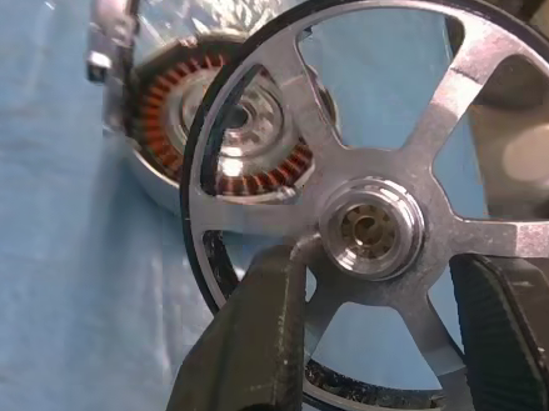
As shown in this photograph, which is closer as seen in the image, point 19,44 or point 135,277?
point 135,277

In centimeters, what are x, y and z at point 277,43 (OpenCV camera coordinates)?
(0.1, -3.0, 9.0)

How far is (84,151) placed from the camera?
233mm

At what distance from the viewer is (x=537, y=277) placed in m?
0.074

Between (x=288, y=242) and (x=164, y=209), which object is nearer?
(x=288, y=242)

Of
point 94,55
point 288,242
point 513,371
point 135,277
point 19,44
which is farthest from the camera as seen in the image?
point 19,44

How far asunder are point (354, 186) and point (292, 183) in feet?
0.390

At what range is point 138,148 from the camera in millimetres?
198

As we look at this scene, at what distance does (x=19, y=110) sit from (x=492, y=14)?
223mm

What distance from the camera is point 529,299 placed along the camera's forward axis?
0.070 m

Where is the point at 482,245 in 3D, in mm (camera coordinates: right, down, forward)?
(37, 7, 84)

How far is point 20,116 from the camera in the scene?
0.238m

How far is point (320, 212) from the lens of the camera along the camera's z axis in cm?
9.0

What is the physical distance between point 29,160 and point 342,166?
0.182 meters

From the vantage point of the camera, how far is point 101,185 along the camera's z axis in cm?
22.6

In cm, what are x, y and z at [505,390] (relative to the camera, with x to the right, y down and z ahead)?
(3.3, 2.7, 6.7)

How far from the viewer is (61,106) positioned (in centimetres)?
24.4

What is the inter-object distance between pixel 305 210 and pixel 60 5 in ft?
0.815

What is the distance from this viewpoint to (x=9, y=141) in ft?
0.756

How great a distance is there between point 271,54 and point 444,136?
35mm

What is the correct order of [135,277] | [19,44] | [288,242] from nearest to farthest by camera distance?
1. [288,242]
2. [135,277]
3. [19,44]

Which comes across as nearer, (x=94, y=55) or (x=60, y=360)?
(x=94, y=55)

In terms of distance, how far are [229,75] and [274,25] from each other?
0.014 m
